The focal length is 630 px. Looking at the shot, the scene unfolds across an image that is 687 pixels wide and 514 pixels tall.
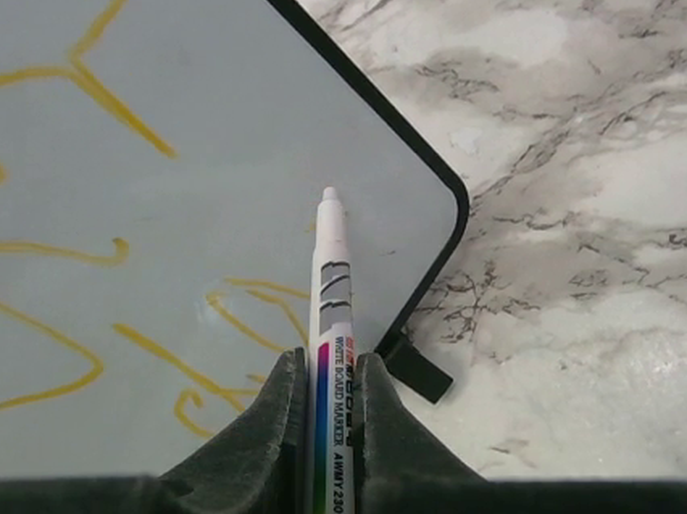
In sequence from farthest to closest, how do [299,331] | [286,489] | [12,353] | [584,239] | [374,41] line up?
[374,41] → [584,239] → [299,331] → [12,353] → [286,489]

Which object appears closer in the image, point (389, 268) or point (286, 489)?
point (286, 489)

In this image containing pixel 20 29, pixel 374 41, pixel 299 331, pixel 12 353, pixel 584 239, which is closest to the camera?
pixel 20 29

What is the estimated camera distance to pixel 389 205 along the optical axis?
22.2 centimetres

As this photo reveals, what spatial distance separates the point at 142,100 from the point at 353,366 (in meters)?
0.087

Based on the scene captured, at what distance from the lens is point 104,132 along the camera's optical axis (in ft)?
0.526

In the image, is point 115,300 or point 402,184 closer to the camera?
point 115,300

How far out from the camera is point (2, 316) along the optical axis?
6.37 inches

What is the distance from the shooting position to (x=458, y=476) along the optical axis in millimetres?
81

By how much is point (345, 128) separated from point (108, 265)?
0.268 ft

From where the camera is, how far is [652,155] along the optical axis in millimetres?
251

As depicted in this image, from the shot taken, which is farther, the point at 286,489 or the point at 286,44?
the point at 286,44

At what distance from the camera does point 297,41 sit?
0.593ft

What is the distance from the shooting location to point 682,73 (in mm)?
256

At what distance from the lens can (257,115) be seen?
182 millimetres

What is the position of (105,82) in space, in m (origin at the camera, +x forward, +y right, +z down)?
(0.157, -0.058, -0.042)

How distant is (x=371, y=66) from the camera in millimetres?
317

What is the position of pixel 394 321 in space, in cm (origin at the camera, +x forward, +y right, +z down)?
(24.3, 2.0, 2.5)

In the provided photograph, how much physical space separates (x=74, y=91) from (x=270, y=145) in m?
0.055

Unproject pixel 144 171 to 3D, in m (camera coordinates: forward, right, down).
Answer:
(0.169, -0.052, -0.022)

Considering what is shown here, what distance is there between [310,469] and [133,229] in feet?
0.306

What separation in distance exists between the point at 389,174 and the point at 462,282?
7.1 cm

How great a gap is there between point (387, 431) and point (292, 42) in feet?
0.399
